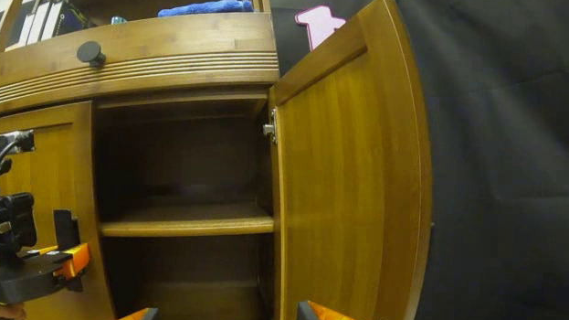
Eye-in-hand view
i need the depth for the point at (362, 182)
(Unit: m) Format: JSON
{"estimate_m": 0.214}

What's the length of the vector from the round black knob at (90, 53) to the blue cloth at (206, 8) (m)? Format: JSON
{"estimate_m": 0.244}

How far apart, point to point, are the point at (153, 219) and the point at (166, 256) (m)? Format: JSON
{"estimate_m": 0.369}

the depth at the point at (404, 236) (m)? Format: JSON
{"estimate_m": 0.158}

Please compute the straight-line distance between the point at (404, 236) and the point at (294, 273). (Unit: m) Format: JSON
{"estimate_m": 0.248}

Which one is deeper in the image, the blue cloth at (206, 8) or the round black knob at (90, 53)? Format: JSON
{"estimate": "blue cloth"}

